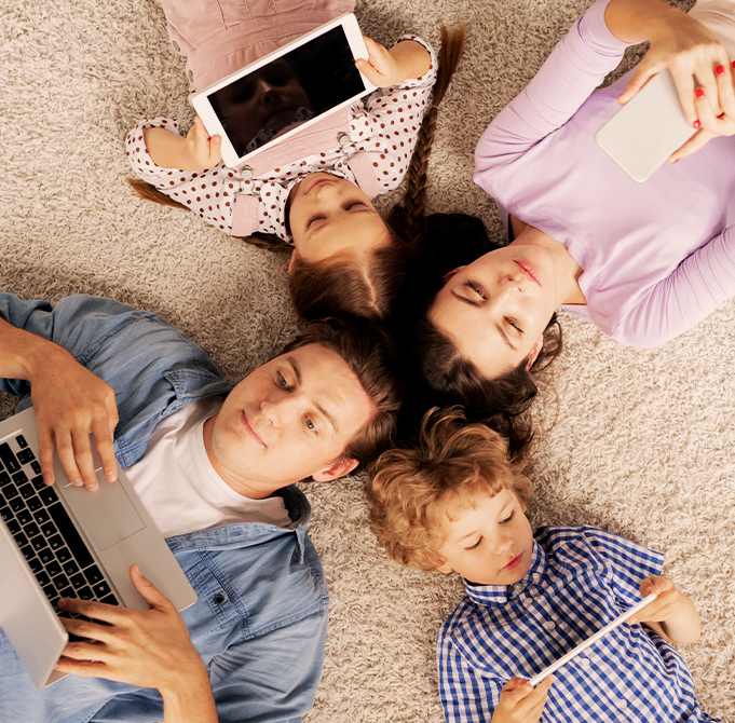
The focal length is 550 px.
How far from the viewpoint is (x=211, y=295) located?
1289 millimetres

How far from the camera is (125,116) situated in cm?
126

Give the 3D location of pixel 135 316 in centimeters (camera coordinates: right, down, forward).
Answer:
(-49, -9, 117)

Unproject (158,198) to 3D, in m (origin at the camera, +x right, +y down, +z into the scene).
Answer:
(-0.47, -0.37, 1.25)

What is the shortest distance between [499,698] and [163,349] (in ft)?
3.20

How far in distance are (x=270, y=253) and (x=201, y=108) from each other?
1.30 feet

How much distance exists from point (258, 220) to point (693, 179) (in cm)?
90

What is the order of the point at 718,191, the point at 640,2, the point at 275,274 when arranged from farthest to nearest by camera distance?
the point at 275,274, the point at 718,191, the point at 640,2

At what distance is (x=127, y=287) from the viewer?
1.27m

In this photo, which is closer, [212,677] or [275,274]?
[212,677]

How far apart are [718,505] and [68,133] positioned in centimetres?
170

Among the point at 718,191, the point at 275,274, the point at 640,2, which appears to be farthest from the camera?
the point at 275,274

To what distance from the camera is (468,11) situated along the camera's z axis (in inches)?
50.6

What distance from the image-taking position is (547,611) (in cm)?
112

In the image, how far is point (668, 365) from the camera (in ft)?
4.20

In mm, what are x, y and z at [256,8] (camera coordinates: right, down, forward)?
(-232, -738, 1156)

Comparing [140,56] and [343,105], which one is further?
[140,56]

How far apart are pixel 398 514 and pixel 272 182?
76cm

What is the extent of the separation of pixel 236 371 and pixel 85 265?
0.41m

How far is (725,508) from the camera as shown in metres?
1.26

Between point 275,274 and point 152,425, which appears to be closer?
point 152,425

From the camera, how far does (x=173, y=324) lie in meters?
1.28

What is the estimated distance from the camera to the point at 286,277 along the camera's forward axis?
4.30ft
